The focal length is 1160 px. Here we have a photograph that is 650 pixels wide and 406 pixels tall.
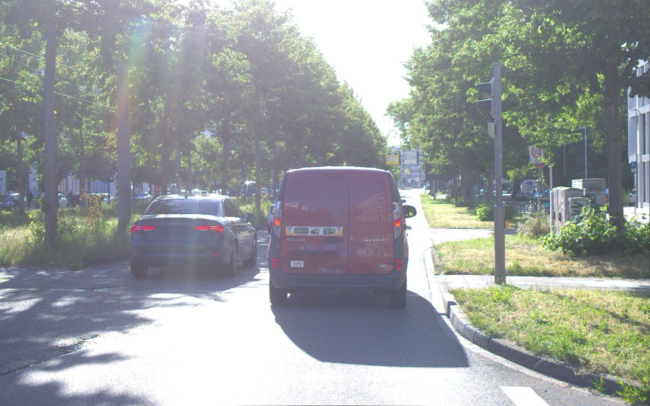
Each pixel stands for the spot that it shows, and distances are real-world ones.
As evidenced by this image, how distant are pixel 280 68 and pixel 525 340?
32.2 meters

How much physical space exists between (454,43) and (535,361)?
4230 cm

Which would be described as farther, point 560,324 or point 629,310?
point 629,310

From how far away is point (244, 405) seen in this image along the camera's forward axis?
26.8 feet

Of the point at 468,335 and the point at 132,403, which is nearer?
the point at 132,403

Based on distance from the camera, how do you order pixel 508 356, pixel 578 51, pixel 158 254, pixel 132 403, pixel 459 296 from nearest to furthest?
pixel 132 403, pixel 508 356, pixel 459 296, pixel 158 254, pixel 578 51

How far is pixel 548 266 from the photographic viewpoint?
2054cm

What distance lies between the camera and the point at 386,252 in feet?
45.1

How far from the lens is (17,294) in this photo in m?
16.1

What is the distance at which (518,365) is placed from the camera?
414 inches

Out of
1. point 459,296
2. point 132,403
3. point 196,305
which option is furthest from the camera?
point 459,296

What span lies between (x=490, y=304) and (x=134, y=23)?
12.8 meters

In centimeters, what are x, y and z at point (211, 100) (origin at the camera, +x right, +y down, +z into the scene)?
(-322, -282, 3356)

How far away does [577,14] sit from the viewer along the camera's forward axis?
21.8 metres

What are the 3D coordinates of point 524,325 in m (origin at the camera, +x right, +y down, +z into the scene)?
(2.09, 1.30, 11.99)

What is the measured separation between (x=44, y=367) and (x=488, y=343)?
442cm

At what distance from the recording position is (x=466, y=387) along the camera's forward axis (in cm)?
927

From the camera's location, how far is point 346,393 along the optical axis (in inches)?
344

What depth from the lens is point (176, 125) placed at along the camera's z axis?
106 ft

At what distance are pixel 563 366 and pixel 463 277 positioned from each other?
32.1ft

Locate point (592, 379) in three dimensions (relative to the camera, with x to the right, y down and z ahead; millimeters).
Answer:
(2139, 1425, 9216)

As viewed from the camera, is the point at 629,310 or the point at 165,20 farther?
the point at 165,20

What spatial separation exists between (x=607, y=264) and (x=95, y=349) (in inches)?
481
